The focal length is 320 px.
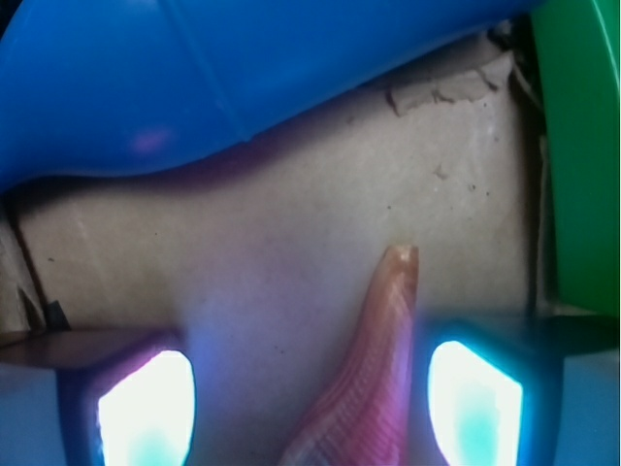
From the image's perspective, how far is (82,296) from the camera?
0.270ft

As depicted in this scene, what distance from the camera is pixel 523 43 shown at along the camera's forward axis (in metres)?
0.083

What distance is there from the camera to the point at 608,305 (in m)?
0.070

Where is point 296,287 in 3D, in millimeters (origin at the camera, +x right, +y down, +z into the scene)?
(0, 14, 88)

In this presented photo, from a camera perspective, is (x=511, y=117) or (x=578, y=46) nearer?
(x=578, y=46)

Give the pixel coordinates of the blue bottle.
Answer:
[193, 78]

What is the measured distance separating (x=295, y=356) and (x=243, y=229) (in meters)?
0.038

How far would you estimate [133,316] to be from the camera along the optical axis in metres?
0.084

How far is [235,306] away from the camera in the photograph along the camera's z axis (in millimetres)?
86

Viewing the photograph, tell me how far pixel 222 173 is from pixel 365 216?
40 millimetres

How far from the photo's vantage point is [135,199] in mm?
82

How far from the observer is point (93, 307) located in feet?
0.272

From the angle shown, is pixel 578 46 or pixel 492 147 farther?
pixel 492 147

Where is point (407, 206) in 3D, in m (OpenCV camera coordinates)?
(0.031, -0.009, 0.089)

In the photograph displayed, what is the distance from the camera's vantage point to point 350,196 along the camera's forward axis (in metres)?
0.087

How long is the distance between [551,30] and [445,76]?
0.027m

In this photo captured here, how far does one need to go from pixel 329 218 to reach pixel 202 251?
0.115 ft
